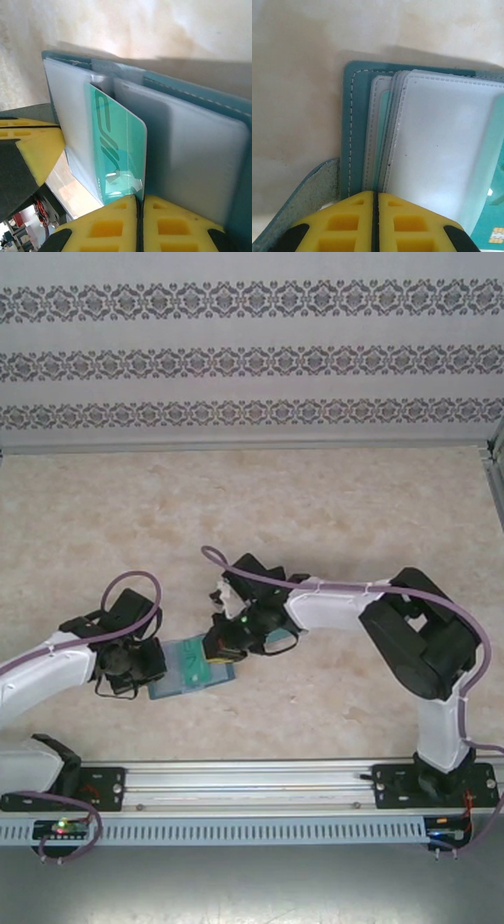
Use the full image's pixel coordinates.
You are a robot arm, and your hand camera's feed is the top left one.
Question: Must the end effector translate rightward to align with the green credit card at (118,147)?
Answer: nope

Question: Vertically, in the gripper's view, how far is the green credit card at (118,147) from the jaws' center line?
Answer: up by 2.2 cm

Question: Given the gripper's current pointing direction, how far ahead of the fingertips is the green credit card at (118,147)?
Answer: ~1.5 cm

